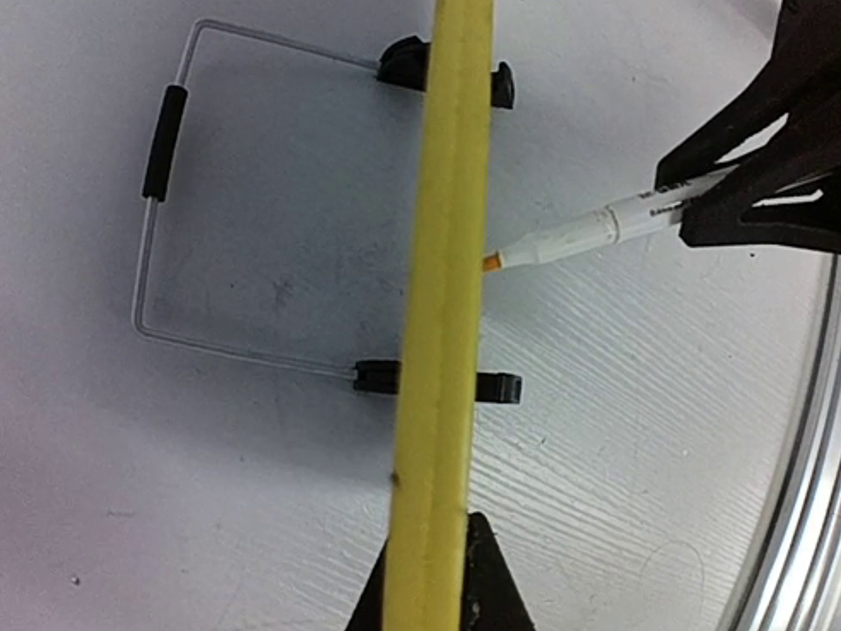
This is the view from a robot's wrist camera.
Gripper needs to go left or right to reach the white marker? right
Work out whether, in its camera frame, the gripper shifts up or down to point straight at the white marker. up
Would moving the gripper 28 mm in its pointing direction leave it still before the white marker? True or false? True.
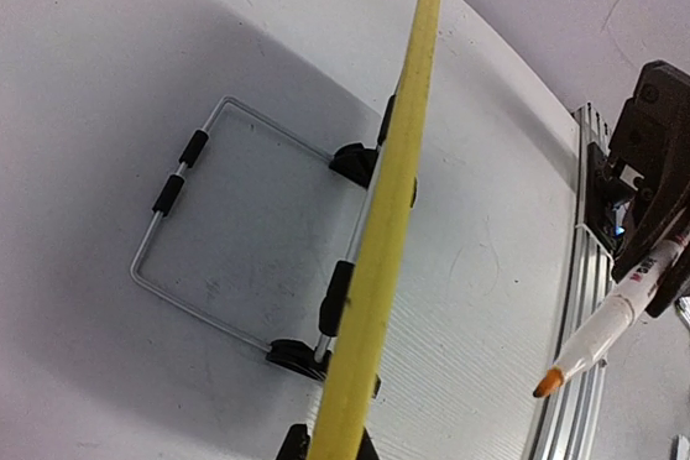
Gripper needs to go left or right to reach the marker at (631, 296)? right
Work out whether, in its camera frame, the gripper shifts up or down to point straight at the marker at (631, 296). up
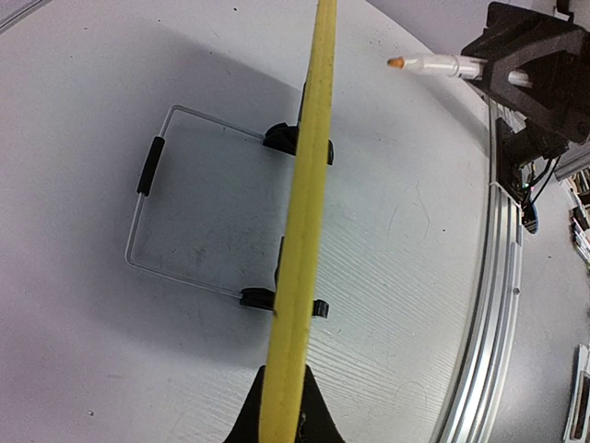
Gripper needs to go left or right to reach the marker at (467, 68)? right
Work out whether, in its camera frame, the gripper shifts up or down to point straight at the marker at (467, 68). up
